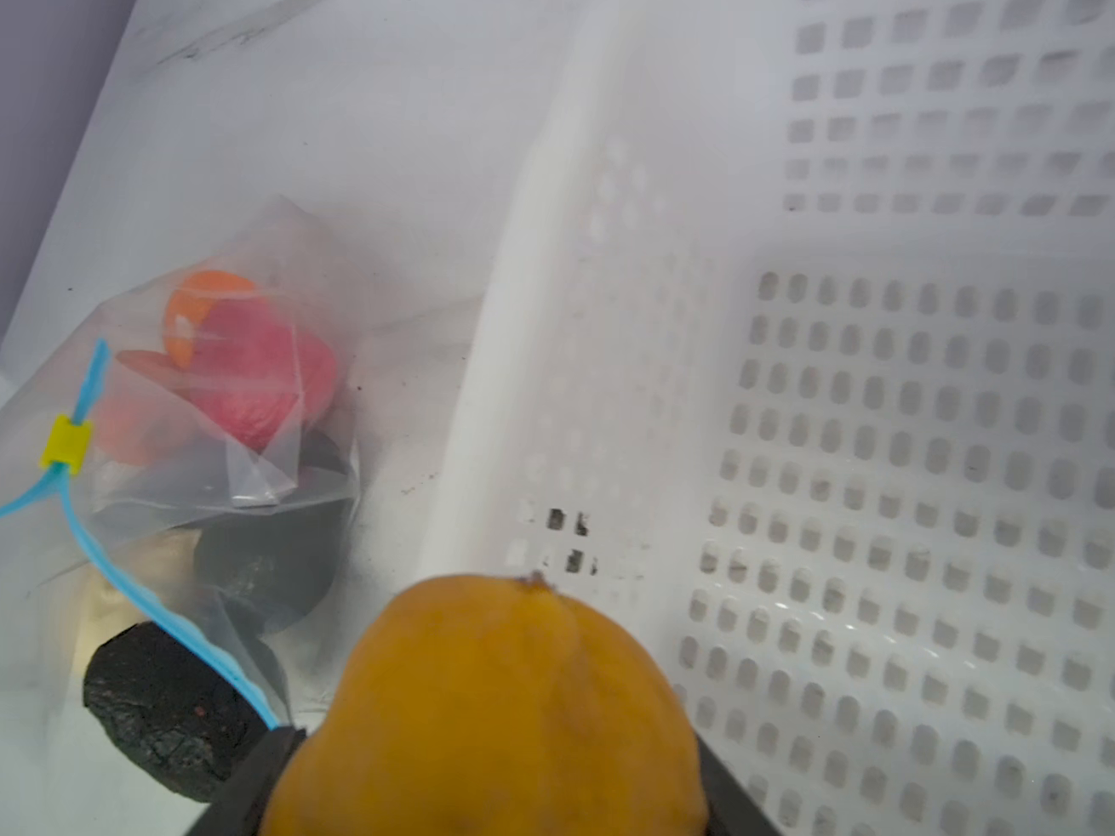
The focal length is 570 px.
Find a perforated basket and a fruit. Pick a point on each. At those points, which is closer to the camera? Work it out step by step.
Perforated basket: pixel (877, 412), depth ≈ 18.9 cm
Fruit: pixel (485, 810), depth ≈ 6.0 cm
Compare the depths: 6.0 < 18.9
Closer: fruit
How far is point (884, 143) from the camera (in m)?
0.168
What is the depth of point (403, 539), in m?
0.268
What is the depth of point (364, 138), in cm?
33.0
